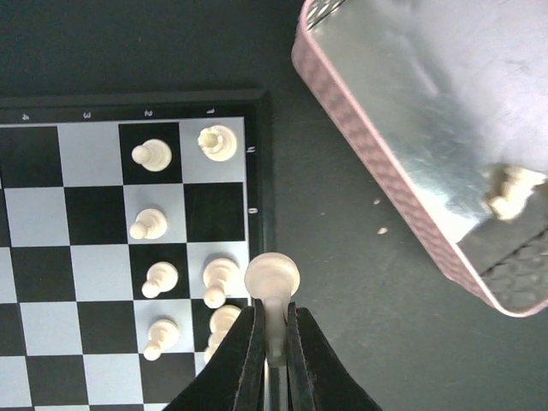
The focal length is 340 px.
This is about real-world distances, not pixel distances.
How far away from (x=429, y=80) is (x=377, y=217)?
0.262 feet

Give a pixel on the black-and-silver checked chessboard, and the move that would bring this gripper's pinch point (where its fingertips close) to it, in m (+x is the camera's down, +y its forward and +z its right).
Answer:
(259, 154), offset (-0.060, 0.079, -0.009)

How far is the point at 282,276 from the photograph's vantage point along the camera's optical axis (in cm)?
10.2

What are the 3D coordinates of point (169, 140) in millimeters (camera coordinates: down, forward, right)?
(-34, 171, -54)

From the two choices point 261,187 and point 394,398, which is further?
point 394,398

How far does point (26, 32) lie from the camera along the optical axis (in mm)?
179

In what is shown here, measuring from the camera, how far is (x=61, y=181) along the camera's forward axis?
17.4 centimetres

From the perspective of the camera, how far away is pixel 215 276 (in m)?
0.171

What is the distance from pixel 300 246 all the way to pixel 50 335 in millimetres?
149

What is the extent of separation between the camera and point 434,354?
0.673ft

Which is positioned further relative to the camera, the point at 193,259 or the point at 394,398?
the point at 394,398

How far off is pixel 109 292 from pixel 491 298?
191 mm

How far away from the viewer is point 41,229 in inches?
6.99

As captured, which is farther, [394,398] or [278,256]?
[394,398]

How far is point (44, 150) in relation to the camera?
0.172m

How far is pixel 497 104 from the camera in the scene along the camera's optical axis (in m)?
0.182

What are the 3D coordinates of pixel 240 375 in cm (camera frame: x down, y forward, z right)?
(2.8, 5.7, -0.6)

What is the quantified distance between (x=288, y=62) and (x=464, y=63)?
0.310ft
